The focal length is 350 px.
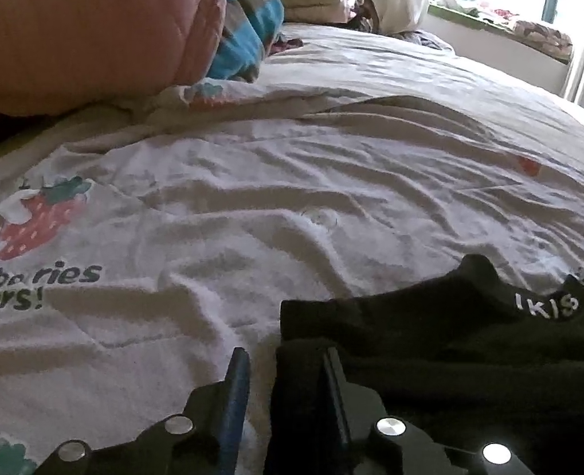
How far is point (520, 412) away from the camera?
14.9 centimetres

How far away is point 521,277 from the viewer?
0.882 feet

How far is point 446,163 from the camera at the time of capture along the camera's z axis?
395mm

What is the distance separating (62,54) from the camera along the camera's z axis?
33.7 cm

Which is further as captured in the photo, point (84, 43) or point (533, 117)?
point (533, 117)

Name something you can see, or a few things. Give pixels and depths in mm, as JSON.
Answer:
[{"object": "strawberry-print sheet", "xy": [226, 208], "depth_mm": 290}, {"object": "blue striped cloth", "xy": [249, 36], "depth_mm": 515}, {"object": "pink pillow", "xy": [83, 7], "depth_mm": 325}, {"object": "small black garment", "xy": [513, 403], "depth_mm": 152}]

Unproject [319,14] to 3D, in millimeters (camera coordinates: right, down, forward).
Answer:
(129, -1010, 1365)

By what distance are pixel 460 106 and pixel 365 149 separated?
0.41 meters

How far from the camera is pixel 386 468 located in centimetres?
6.1

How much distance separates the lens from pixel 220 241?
0.26 meters

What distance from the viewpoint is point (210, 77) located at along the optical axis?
43.5 centimetres

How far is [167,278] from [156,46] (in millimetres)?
321

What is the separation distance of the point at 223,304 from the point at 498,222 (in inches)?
11.65

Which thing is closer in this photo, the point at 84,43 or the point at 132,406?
the point at 132,406

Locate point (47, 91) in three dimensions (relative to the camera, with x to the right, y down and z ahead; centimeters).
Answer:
(-31.5, -20.2, 35.3)

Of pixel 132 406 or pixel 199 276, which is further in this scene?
pixel 199 276

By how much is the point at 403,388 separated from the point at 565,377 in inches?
4.71

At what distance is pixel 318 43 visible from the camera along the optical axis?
39.33 inches
